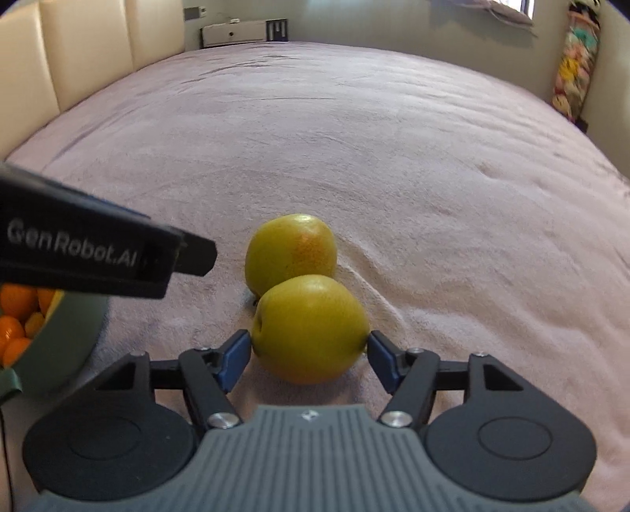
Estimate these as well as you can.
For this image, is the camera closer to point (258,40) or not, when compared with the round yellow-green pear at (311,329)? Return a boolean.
false
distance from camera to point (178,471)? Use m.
0.040 m.
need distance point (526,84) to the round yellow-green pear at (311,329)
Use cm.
They're about 244.3 cm apart.
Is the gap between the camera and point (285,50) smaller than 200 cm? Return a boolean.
true
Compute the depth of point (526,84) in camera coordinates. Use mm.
Its depth is about 1416 mm.
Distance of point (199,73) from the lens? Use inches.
It's roughly 29.7 in from the lens.
